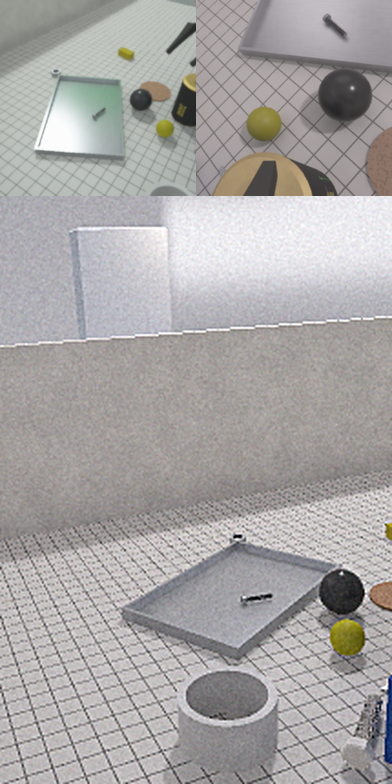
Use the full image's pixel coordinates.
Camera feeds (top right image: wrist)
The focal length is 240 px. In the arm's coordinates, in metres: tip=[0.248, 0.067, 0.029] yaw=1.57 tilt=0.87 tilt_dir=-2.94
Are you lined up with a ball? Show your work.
Ball: pixel (344, 94)
Going straight down, the gripper lands at: (372, 179)
Error right in the image ≈ -0.015 m
Error up in the image ≈ 0.072 m
Image right, in the arm's axes = (cos(yaw), sin(yaw)) = (cos(1.57), sin(1.57)) = (0.001, 1.000)
Image up, in the arm's axes = (-sin(yaw), cos(yaw)) = (-1.000, 0.001)
Move = error right × image right + error up × image up = -0.015 × (0.001, 1.000) + 0.072 × (-1.000, 0.001) = (-0.072, -0.015) m
Target = tip + move = (0.248, 0.067) + (-0.072, -0.015) = (0.176, 0.052) m
Length of the move = √((-0.072)² + (-0.015)²) = 0.074 m
Lined up (within 0.02 m)? 0.074 ≥ 0.02, so no
